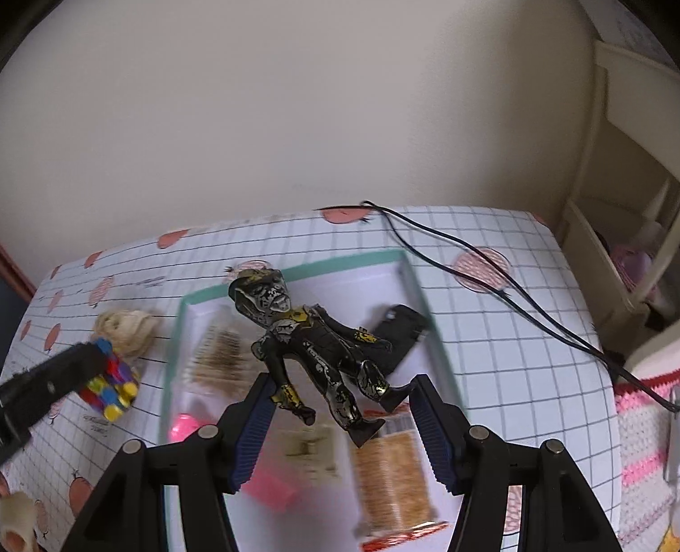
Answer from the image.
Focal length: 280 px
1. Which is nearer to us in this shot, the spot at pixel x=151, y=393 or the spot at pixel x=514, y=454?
The spot at pixel x=514, y=454
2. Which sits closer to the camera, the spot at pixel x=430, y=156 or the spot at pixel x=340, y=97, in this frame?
The spot at pixel x=340, y=97
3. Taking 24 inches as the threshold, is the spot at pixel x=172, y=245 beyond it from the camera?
Nope
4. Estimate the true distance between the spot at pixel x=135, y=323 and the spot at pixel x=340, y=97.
13.7 inches
